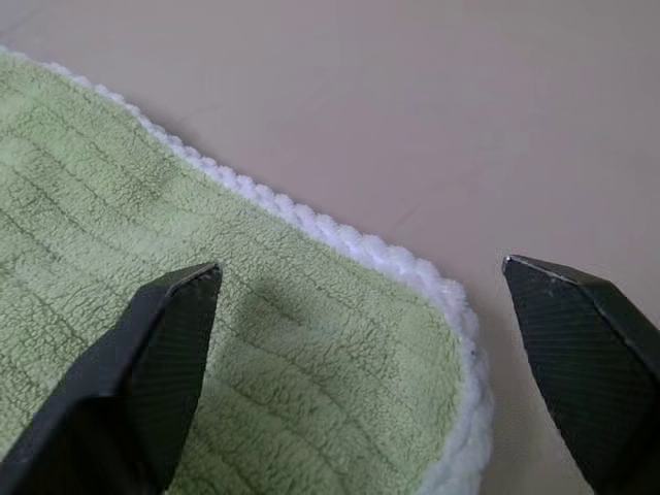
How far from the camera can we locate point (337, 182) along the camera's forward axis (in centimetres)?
14.0

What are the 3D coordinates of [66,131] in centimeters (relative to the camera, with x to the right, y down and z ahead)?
(-8.6, -3.8, 13.4)

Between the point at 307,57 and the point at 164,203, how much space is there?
97 mm

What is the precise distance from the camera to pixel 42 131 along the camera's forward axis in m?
0.134

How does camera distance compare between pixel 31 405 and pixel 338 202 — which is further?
pixel 338 202

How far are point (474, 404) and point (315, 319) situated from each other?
0.134 feet

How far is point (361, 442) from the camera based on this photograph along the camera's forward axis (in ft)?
0.271

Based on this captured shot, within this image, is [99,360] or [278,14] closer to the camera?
[99,360]

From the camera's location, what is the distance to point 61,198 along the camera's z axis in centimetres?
12.1

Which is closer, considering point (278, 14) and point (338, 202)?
point (338, 202)

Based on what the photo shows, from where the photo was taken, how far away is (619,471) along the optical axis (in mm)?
61

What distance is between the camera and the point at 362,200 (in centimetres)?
13.5

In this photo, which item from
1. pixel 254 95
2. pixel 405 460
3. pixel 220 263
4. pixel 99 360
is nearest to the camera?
pixel 99 360

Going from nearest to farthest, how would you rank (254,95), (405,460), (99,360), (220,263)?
(99,360) → (405,460) → (220,263) → (254,95)

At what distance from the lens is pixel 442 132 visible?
15.1cm

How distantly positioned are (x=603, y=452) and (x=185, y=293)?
0.074m

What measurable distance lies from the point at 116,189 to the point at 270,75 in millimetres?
82

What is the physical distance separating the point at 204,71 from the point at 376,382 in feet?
0.481

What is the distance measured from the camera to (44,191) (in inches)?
4.80

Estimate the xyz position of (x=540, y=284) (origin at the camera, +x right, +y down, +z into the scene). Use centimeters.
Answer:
(4.4, 0.7, 8.2)

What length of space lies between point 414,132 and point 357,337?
87 mm

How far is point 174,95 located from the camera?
0.542 ft

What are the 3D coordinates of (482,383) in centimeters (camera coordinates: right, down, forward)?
(3.4, 2.9, 8.7)
